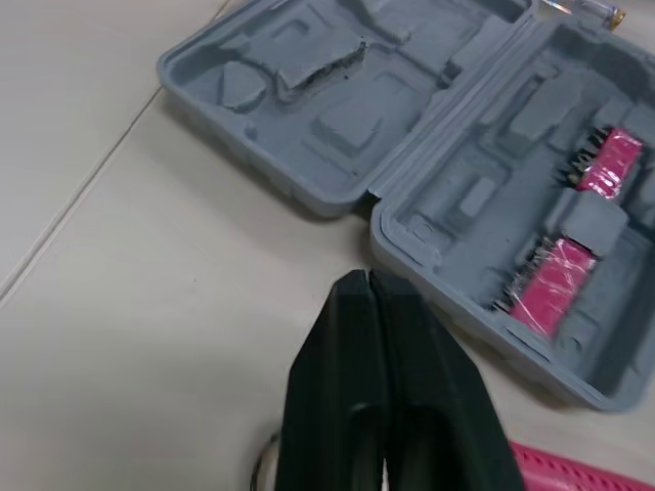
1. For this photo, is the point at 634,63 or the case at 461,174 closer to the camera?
the case at 461,174
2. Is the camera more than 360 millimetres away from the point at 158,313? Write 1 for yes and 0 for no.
0
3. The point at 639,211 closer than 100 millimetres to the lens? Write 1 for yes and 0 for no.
0
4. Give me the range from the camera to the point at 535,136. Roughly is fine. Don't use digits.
two hundred twelve millimetres
